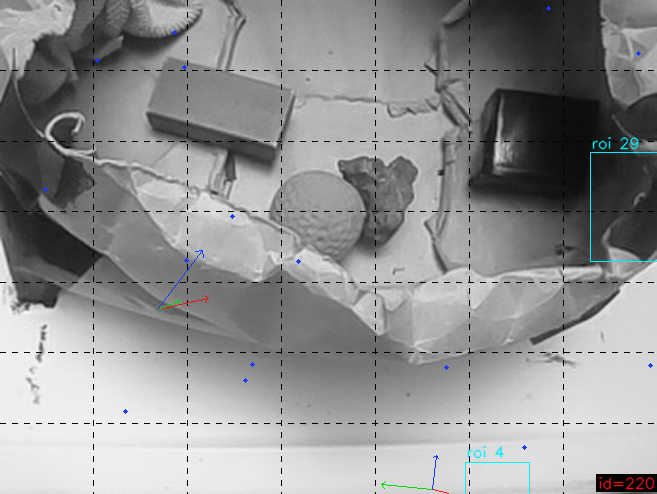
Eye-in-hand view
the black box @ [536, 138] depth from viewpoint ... 30.1 centimetres
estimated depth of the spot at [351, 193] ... 28.0 centimetres
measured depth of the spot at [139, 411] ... 27.3 centimetres
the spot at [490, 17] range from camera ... 33.6 centimetres
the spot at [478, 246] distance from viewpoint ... 31.2 centimetres
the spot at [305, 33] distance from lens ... 32.3 centimetres
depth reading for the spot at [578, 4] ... 31.5 centimetres
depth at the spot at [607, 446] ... 30.2 centimetres
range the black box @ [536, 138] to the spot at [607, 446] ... 14.3 centimetres
